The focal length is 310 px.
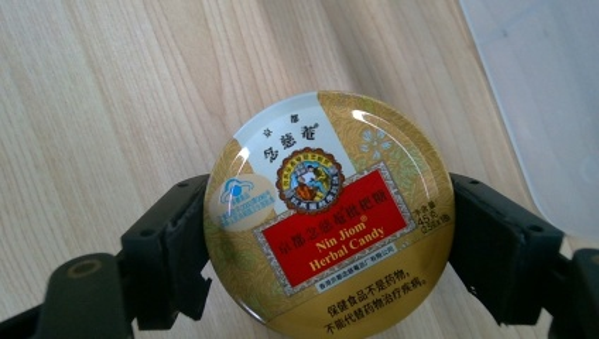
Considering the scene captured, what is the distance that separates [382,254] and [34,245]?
125mm

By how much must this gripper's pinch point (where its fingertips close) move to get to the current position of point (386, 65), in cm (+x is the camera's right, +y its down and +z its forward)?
(2.5, -4.7, 0.7)

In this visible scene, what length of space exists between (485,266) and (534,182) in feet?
0.241

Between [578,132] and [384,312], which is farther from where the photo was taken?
[578,132]

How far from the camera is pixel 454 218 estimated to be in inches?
3.21

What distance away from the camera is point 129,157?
4.53 inches

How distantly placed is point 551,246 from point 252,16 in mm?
114

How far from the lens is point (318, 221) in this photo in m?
0.079

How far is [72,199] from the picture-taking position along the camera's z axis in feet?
0.375

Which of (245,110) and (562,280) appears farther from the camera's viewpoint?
(245,110)

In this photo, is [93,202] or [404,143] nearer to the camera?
[404,143]

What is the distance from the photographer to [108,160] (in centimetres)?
11.5

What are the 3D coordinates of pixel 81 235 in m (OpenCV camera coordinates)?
(-0.082, 0.025, 0.115)

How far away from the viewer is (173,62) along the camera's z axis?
0.377 ft

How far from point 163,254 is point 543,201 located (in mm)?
141

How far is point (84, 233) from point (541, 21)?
0.196 metres

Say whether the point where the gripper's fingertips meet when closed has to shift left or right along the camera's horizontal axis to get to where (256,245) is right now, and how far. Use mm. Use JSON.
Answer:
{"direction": "left", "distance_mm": 20}

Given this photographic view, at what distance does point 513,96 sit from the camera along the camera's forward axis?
12.2cm

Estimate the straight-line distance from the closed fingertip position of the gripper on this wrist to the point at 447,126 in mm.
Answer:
56

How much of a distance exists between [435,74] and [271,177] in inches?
3.30

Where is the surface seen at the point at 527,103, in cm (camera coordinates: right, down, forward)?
(9.2, -2.6, 12.2)

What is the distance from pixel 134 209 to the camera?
11.6 cm

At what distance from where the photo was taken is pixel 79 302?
52mm

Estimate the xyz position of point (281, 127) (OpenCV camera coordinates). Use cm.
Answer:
(-0.4, -1.0, 7.7)

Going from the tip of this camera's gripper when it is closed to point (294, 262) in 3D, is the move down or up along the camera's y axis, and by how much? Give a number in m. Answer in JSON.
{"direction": "down", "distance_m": 0.017}
